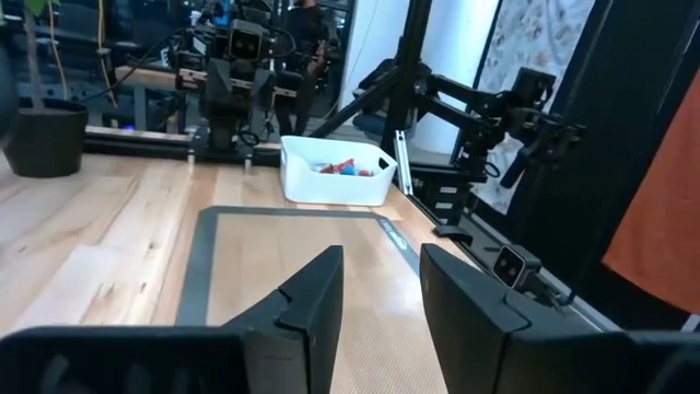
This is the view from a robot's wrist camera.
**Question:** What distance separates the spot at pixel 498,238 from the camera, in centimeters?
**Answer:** Around 267.8 cm

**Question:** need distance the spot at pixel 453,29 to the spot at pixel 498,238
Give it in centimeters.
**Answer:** Around 190.7 cm

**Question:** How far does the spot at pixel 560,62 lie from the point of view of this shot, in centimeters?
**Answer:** Around 213.4 cm

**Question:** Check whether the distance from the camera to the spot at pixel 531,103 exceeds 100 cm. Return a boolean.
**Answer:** False

